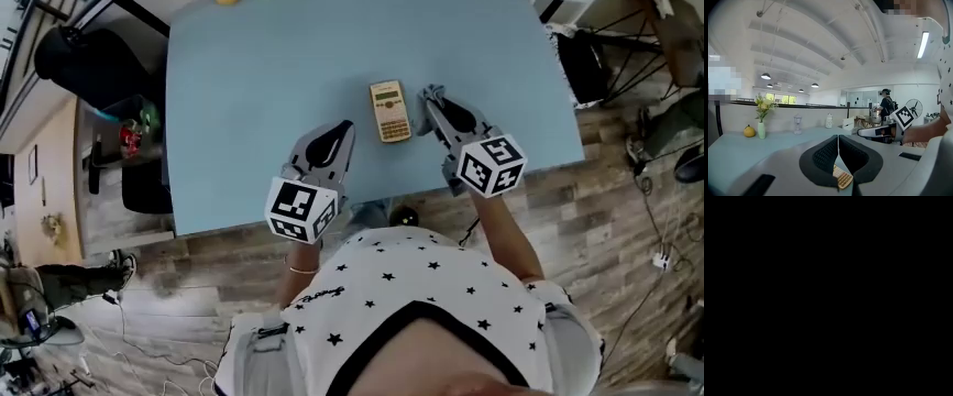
Operator: Depth to pixel 783,117, please. [metres] Just the number.
Robot: 0.58
Operator: Of the two, pixel 829,50 and pixel 836,82, which is closest to the camera?
Robot: pixel 829,50
Operator: How far does pixel 779,99 lie from the point of view of this shot? [metres] Just the number.
Robot: 4.96
Operator: Tell me if pixel 790,100 is beyond 10 m from the camera. Yes or no?
Robot: no
